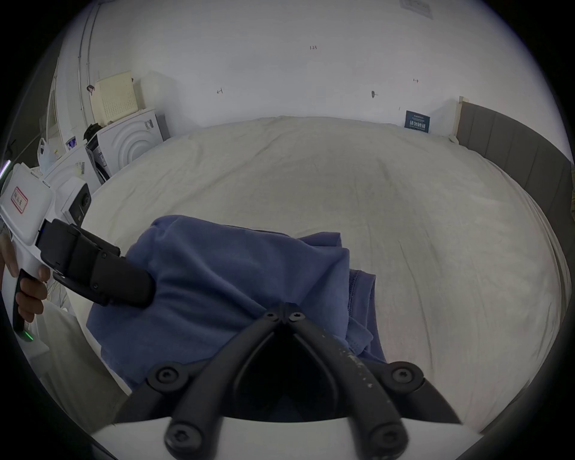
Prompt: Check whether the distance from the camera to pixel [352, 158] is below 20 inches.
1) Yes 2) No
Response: 1

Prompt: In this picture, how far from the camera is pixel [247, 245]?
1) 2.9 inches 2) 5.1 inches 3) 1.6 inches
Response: 2

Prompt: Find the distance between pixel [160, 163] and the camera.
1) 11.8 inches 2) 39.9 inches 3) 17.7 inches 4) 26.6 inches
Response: 3

